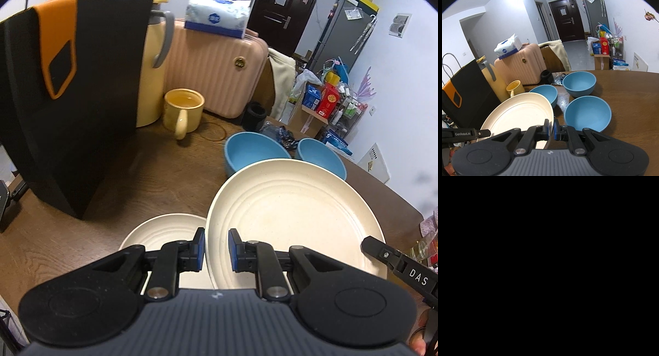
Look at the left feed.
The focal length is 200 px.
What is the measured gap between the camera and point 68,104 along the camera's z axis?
0.606 ft

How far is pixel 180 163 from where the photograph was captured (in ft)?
1.404

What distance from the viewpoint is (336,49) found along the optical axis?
200.6cm

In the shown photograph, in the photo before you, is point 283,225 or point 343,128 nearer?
point 283,225

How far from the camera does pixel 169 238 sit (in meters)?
0.310

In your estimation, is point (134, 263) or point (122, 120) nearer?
point (134, 263)

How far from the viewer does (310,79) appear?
1.806m

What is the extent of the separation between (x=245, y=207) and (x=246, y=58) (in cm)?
38.1

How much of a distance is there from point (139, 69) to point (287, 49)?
4510mm

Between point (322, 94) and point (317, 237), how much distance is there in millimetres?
1962

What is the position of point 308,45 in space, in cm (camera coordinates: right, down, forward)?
(192.1, -294.1, 332.9)

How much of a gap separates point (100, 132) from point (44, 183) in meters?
0.127

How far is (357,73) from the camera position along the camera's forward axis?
1890 millimetres

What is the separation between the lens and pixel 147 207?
0.347 meters

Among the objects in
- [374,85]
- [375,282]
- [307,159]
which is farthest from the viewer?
[374,85]

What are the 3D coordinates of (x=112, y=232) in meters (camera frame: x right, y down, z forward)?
(-0.176, 0.082, 0.302)

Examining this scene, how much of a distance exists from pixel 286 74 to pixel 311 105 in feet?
4.234

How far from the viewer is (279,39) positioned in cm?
346.1

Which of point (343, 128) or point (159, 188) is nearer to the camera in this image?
point (159, 188)

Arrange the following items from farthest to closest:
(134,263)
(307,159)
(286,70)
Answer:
(286,70)
(307,159)
(134,263)

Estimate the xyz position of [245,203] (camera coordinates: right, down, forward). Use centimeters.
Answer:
(2.6, 1.9, 19.3)

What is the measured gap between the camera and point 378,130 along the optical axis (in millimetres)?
1265

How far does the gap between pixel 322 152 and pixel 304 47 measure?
4.329 m
